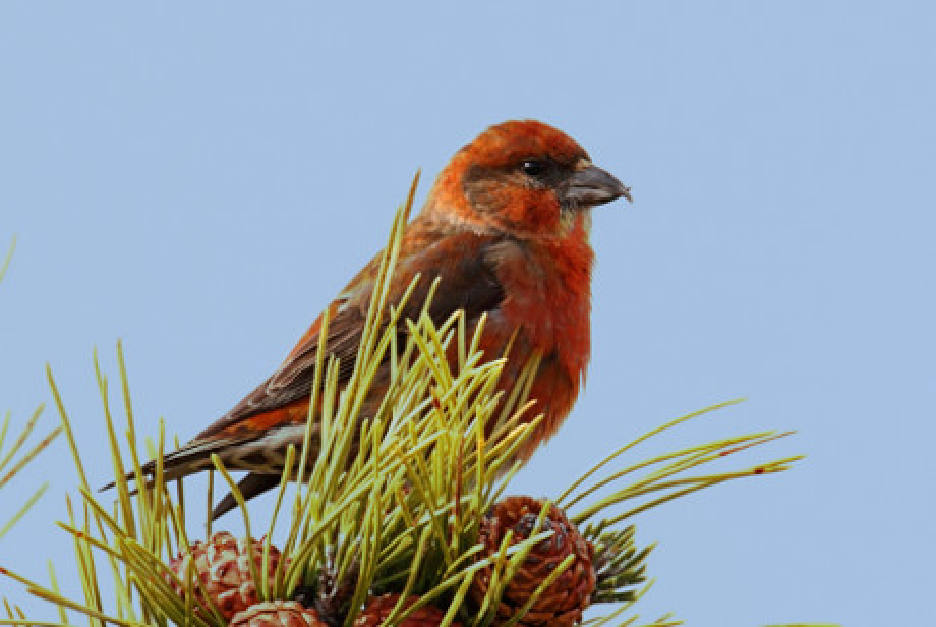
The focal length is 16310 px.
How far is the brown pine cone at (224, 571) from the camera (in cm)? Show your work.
Opposite edges: (176, 556), (259, 601)
Actual size ≈ 1.9 cm
Size in the image = √((259 − 176)² + (601 − 556)²) = 94 px
Distance from the camera = focal length × actual size ÷ size in the image = 16310 × 1.9 ÷ 94 = 329.7 cm
